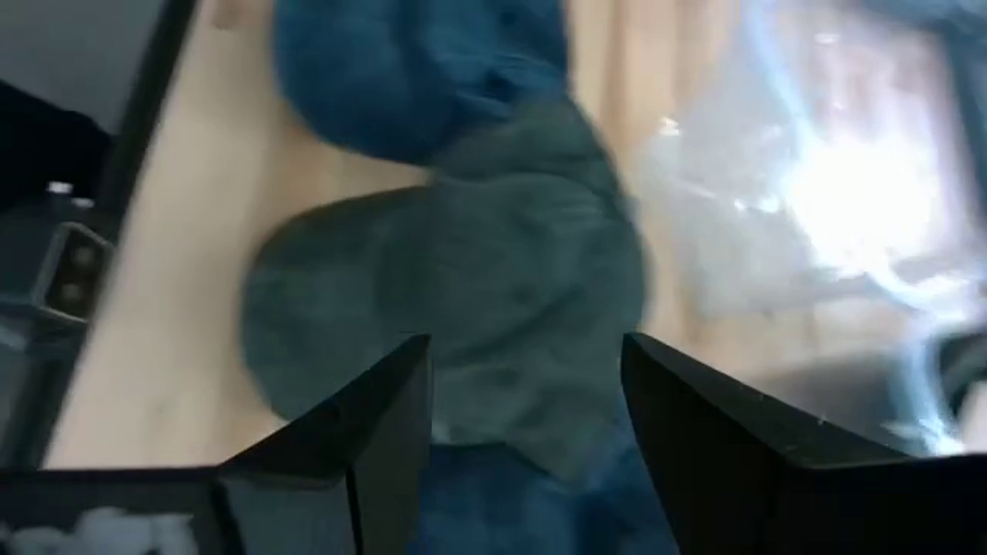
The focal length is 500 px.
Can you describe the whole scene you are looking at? My two dark gripper fingers reach in from the bottom of a blurry view of a pale surface. A grey-green piece of fabric lies in the middle, with blue fabric above and below it. On the right there is a clear, shiny sheet or bag with a pale cord-like strip, and a dark edge runs along the left.
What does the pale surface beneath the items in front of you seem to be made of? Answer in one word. Wood
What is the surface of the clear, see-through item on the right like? It is shiny and catches a bright, white glare.
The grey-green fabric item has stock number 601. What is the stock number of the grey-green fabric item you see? Stock number 601
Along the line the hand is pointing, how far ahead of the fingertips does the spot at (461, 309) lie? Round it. About 12 cm
